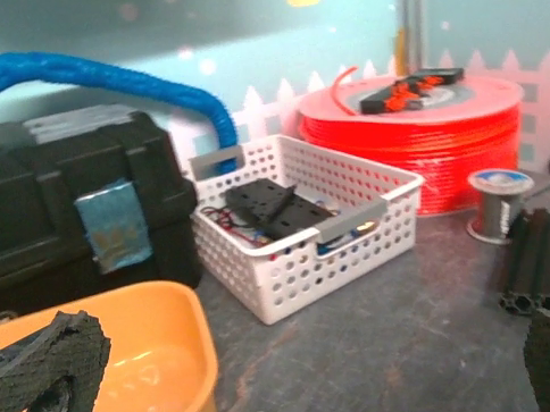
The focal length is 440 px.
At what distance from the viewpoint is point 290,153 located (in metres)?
0.65

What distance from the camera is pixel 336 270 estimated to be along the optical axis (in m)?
0.42

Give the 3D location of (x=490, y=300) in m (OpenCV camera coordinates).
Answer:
(0.191, 0.084, 0.377)

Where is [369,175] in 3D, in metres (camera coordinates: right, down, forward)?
(0.111, -0.036, 0.508)

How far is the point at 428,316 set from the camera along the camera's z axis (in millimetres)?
374

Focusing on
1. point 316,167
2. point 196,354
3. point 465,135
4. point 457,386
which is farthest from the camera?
point 316,167

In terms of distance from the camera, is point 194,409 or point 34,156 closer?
point 194,409

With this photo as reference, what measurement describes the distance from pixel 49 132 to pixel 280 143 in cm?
32.2

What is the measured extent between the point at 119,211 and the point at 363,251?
0.743ft

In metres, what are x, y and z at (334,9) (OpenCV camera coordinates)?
(0.095, -0.314, 0.695)

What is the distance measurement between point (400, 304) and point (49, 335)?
1.161 ft

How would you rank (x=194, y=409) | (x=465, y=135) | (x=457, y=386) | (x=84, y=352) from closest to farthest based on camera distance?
(x=84, y=352), (x=194, y=409), (x=457, y=386), (x=465, y=135)

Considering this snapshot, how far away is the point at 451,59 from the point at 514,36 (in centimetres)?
11.7

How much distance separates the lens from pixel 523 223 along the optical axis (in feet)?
1.43

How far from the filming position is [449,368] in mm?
319

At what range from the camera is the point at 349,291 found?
1.406 ft

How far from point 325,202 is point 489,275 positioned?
25.1 centimetres

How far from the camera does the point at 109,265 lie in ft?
1.33

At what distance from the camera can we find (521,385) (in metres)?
0.29

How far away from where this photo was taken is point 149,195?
412 mm

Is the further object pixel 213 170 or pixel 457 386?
pixel 213 170

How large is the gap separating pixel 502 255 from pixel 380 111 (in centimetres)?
22.5

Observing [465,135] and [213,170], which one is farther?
[213,170]
